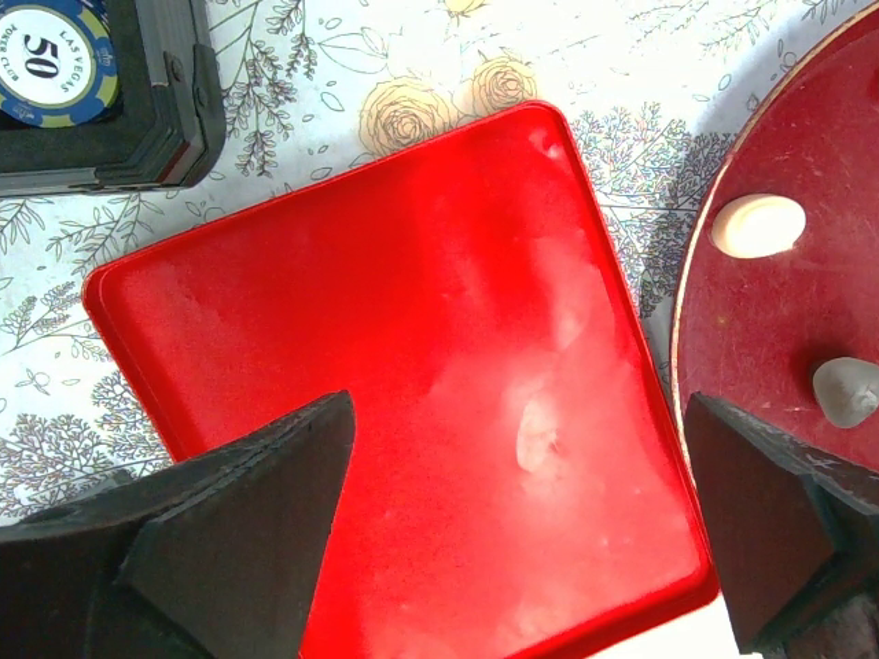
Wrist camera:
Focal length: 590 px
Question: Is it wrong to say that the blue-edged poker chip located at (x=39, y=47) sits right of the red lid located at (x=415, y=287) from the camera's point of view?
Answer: yes

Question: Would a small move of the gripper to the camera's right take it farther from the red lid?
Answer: yes

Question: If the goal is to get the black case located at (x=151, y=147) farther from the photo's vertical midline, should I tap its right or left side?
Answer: right

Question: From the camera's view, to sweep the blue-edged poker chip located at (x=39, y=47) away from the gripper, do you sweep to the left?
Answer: yes

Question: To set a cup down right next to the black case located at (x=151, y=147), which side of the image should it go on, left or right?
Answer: left

